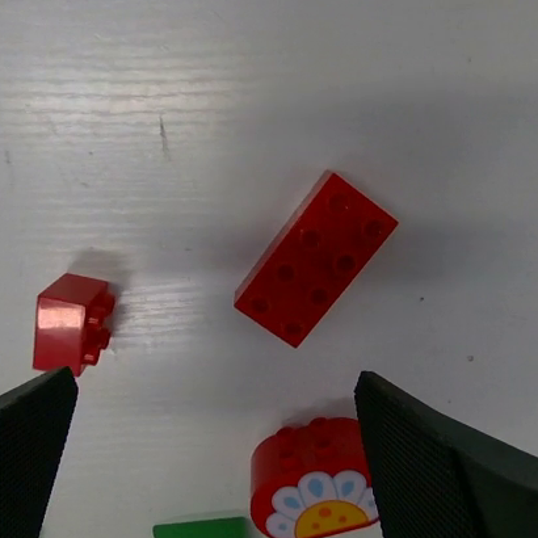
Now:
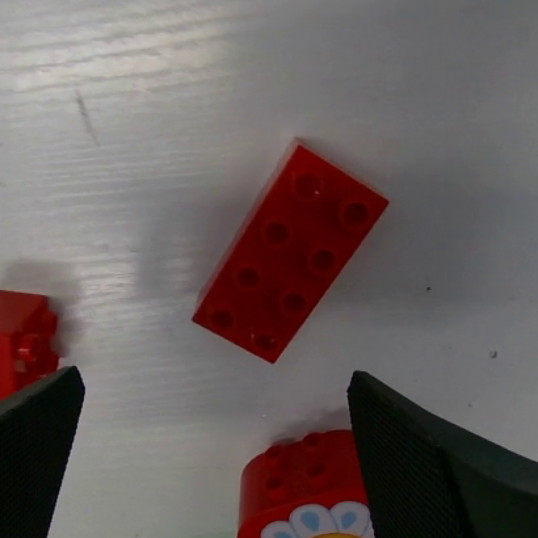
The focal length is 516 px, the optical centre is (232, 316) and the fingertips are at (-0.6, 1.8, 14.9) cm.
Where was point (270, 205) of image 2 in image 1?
[307, 216]
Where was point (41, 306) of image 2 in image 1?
[103, 289]
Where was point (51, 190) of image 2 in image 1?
[127, 194]
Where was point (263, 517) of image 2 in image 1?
[275, 483]
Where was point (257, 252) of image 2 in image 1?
[294, 253]
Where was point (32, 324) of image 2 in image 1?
[99, 301]
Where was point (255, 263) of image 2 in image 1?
[291, 261]
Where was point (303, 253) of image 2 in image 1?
[330, 257]
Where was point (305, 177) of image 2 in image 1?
[336, 197]
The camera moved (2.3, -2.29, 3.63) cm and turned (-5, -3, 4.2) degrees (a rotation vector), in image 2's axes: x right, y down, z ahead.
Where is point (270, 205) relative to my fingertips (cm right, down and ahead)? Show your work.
In image 1: (307, 216)
Lens distortion: small
With the camera's turn undone = (307, 216) rotated by (5, 3, -4.2) degrees = (327, 161)
Parallax in x = 327 - 270 = 57 px
Pixels from centre = 327 - 232 = 95 px
Depth = (focal length · move right - pixels from centre · move ahead) / parallax = (516 · 2.3 - 95 · 3.63) / 57 = (1186.8 - 344.85) / 57 = 841.95 / 57 = 14.8 cm
Right of the camera = (x - centre x) · depth / focal length = (270 - 232) · 14.8 / 516 = 1.1 cm
Down from the camera = (y - centre y) · depth / focal length = (205 - 316) · 14.8 / 516 = -3.2 cm
From the fingertips = (right, down, depth) - fingertips = (1.1, -3.2, 14.8) - (-0.6, 1.8, 14.9) = (1.7, -5.0, -0.1) cm
Would closing now pinch that exact spot? no
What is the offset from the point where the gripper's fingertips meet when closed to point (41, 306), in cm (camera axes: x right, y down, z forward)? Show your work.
In image 1: (103, 289)
Lens distortion: small
With the camera's turn undone = (103, 289) rotated by (5, 3, -4.2) degrees = (127, 253)
Parallax in x = 127 - 41 = 86 px
Pixels from centre = 127 - 232 = -105 px
Depth = (focal length · move right - pixels from centre · move ahead) / parallax = (516 · 2.3 - (-105) · 3.63) / 86 = (1186.8 - (-381.15)) / 86 = 1567.95 / 86 = 18.2 cm
Right of the camera = (x - centre x) · depth / focal length = (41 - 232) · 18.2 / 516 = -6.7 cm
Down from the camera = (y - centre y) · depth / focal length = (306 - 316) · 18.2 / 516 = -0.4 cm
From the fingertips = (right, down, depth) - fingertips = (-6.7, -0.4, 18.2) - (-0.6, 1.8, 14.9) = (-6.1, -2.2, 3.3) cm
Would closing now pinch that exact spot? no
